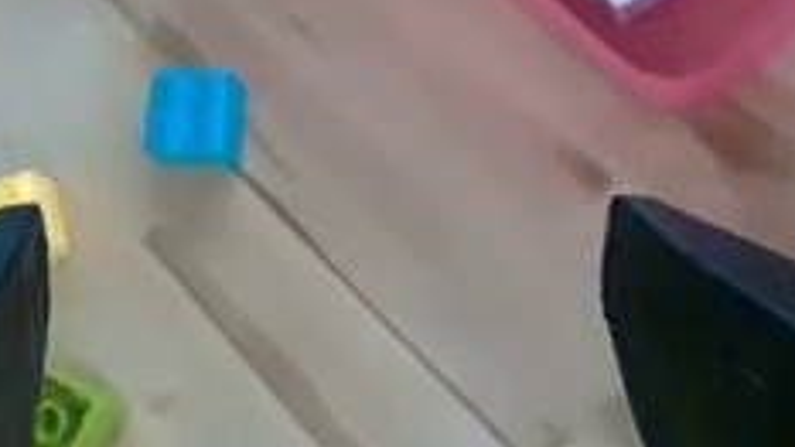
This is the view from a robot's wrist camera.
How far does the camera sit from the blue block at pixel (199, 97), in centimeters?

40.7 cm

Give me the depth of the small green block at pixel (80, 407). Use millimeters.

391 mm

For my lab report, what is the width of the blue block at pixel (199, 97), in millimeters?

36 mm

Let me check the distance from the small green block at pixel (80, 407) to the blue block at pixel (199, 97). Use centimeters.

11.8 cm

